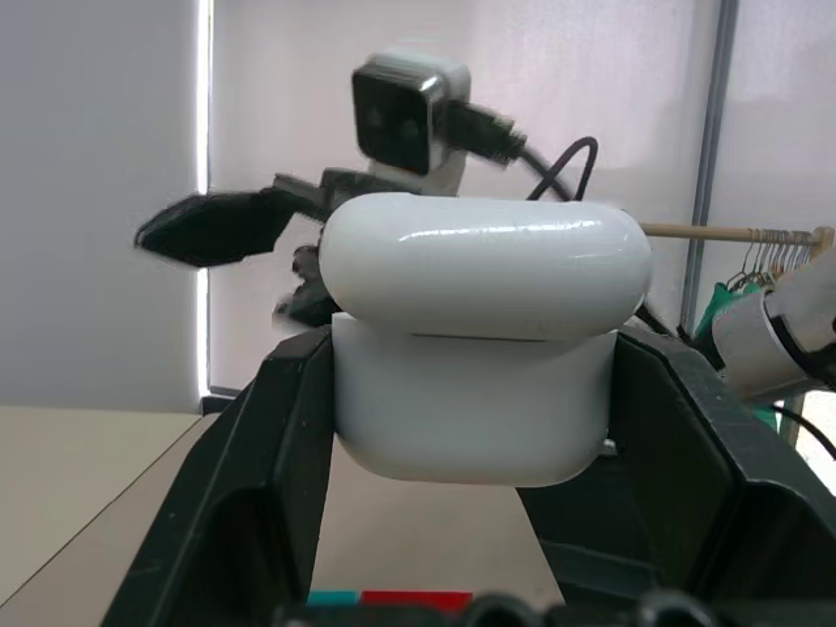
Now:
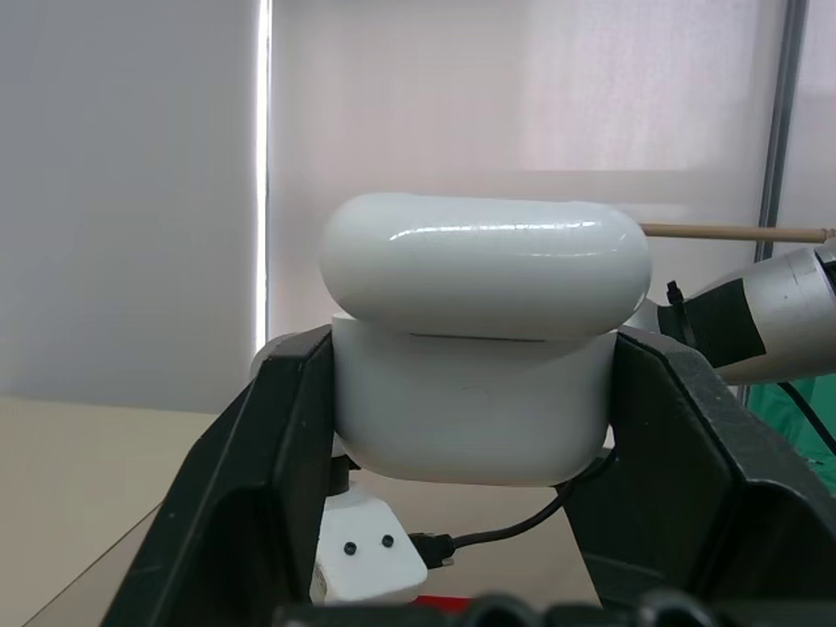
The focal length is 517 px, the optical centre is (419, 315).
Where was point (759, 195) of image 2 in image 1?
[694, 194]
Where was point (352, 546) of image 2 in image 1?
hidden
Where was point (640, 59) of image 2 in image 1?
[584, 59]
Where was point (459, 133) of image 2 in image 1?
hidden
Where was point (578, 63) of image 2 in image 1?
[524, 60]
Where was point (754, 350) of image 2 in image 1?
hidden
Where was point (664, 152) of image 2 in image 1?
[606, 151]
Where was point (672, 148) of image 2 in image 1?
[614, 147]
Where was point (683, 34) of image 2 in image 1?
[625, 37]
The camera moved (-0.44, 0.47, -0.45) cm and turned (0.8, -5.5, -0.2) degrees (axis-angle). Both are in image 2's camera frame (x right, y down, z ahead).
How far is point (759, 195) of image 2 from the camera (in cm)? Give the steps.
In image 1: (694, 194)
Lens distortion: small
Corrected for the turn = (694, 194) rotated by (-0.8, 5.5, 0.2) degrees = (761, 196)
Shift in x = 761 - 759 = 2 px, too small to triangulate
Depth by eye ≈ 92.5 cm
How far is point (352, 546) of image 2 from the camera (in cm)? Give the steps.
In image 1: hidden, so can't triangulate
Depth by eye ≈ 24.8 cm
